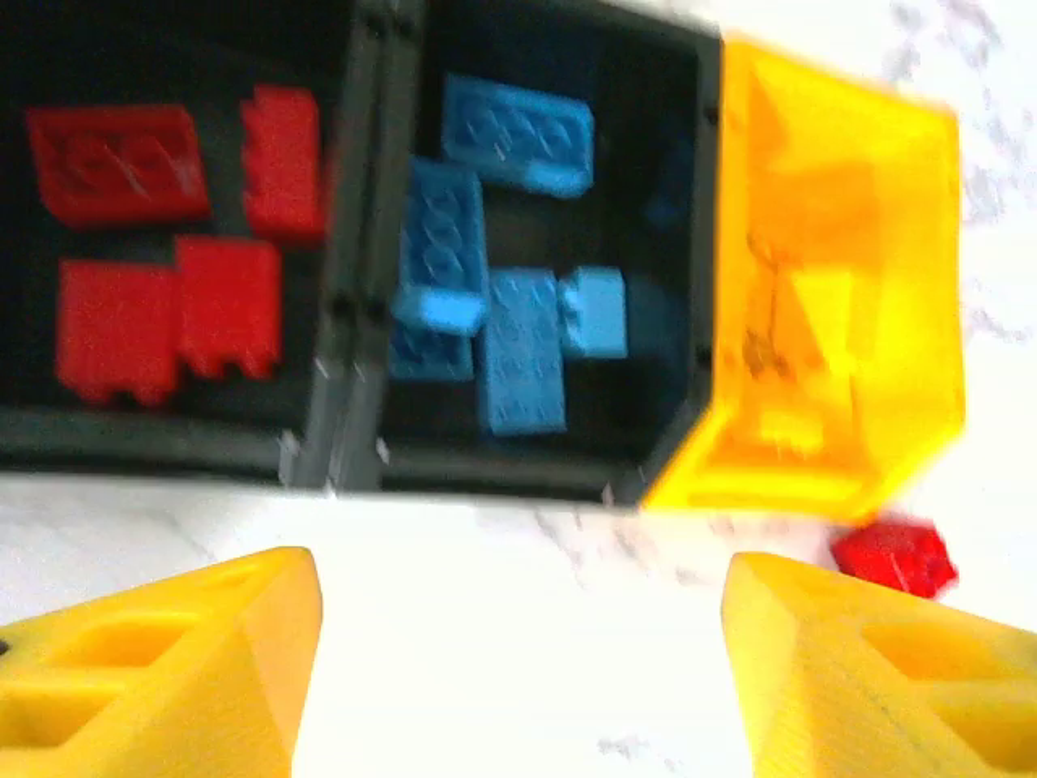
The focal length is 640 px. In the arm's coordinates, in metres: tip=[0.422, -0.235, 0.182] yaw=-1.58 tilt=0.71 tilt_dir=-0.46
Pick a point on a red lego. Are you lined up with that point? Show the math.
Red lego: pixel (117, 166)
Going straight down, the gripper lands at: (375, 505)
Offset right in the picture: about -0.094 m
Offset up in the picture: about 0.117 m
Picture right, in the arm's axes = (cos(yaw), sin(yaw)) = (cos(-1.58), sin(-1.58)) = (-0.009, -1.000)
Picture up, in the arm's axes = (-sin(yaw), cos(yaw)) = (1.000, -0.009)
Move = offset right * picture right + offset up * picture up = -0.094 * (-0.009, -1.000) + 0.117 * (1.000, -0.009) = (0.118, 0.093) m
New position = tip + move = (0.422, -0.235) + (0.118, 0.093) = (0.540, -0.142) m
Length of the move = sqrt(0.118^2 + 0.093^2) = 0.150 m
Lined up (within 0.02 m)? 0.150 >= 0.02, so no
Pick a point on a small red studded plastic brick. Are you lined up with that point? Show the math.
Small red studded plastic brick: pixel (117, 308)
Going straight down, the gripper lands at: (375, 505)
Offset right in the picture: about -0.088 m
Offset up in the picture: about 0.065 m
Picture right, in the arm's axes = (cos(yaw), sin(yaw)) = (cos(-1.58), sin(-1.58)) = (-0.009, -1.000)
Picture up, in the arm's axes = (-sin(yaw), cos(yaw)) = (1.000, -0.009)
Move = offset right * picture right + offset up * picture up = -0.088 * (-0.009, -1.000) + 0.065 * (1.000, -0.009) = (0.066, 0.087) m
New position = tip + move = (0.422, -0.235) + (0.066, 0.087) = (0.488, -0.148) m
Length of the move = sqrt(0.066^2 + 0.087^2) = 0.109 m
Lined up (within 0.02 m)? 0.109 >= 0.02, so no
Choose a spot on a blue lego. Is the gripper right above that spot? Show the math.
Blue lego: pixel (524, 138)
Going straight down, the gripper lands at: (375, 505)
Offset right in the picture: about 0.053 m
Offset up in the picture: about 0.151 m
Picture right, in the arm's axes = (cos(yaw), sin(yaw)) = (cos(-1.58), sin(-1.58)) = (-0.009, -1.000)
Picture up, in the arm's axes = (-sin(yaw), cos(yaw)) = (1.000, -0.009)
Move = offset right * picture right + offset up * picture up = 0.053 * (-0.009, -1.000) + 0.151 * (1.000, -0.009) = (0.151, -0.054) m
New position = tip + move = (0.422, -0.235) + (0.151, -0.054) = (0.573, -0.289) m
Length of the move = sqrt(0.151^2 + (-0.054)^2) = 0.160 m
Lined up (within 0.02 m)? 0.160 >= 0.02, so no
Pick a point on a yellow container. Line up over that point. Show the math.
Yellow container: pixel (840, 381)
Going straight down, the gripper lands at: (375, 505)
Offset right in the picture: about 0.204 m
Offset up in the picture: about 0.055 m
Picture right, in the arm's axes = (cos(yaw), sin(yaw)) = (cos(-1.58), sin(-1.58)) = (-0.009, -1.000)
Picture up, in the arm's axes = (-sin(yaw), cos(yaw)) = (1.000, -0.009)
Move = offset right * picture right + offset up * picture up = 0.204 * (-0.009, -1.000) + 0.055 * (1.000, -0.009) = (0.053, -0.204) m
New position = tip + move = (0.422, -0.235) + (0.053, -0.204) = (0.475, -0.439) m
Length of the move = sqrt(0.053^2 + (-0.204)^2) = 0.211 m
Lined up before the move (within 0.02 m)? 0.211 >= 0.02, so no
